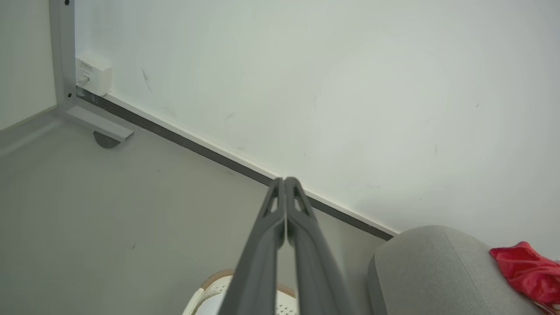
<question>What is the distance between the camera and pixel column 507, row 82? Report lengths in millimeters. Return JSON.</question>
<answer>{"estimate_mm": 534}</answer>
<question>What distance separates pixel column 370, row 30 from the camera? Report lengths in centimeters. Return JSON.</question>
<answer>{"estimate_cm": 50.8}</answer>
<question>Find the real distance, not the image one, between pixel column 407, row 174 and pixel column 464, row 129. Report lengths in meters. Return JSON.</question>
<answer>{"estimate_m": 0.213}</answer>
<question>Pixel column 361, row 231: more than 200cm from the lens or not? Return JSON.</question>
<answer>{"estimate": false}</answer>
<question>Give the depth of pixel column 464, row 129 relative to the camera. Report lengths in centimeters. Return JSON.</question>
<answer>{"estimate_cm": 62.4}</answer>
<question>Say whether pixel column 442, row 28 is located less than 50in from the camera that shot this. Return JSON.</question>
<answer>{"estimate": true}</answer>
